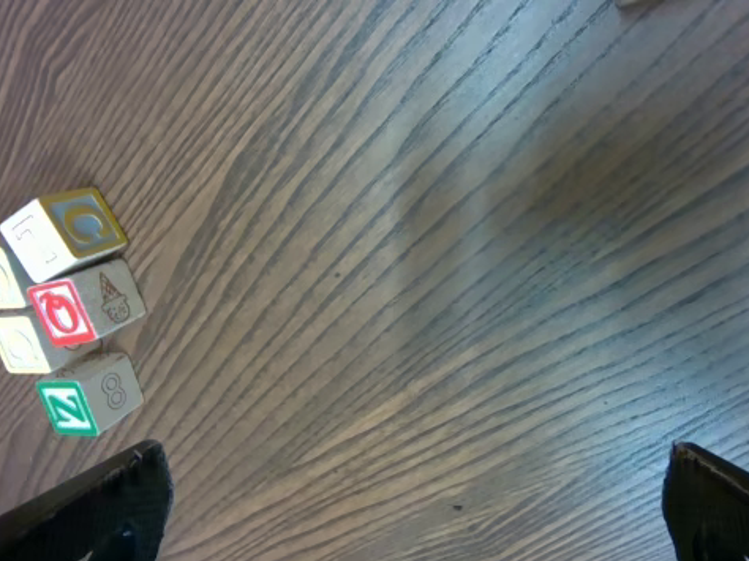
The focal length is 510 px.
To touch the cream hammer-picture cube @ 62,231, the robot must shift its gripper 5.8 in to the left, 0.1 in up and 5.1 in forward.
Measured sideways from the fingers, the position of the pale block @ 90,392 is 6.3 in to the left.
In camera coordinates, the pale block @ 90,392 has a depth of 9.8 in.
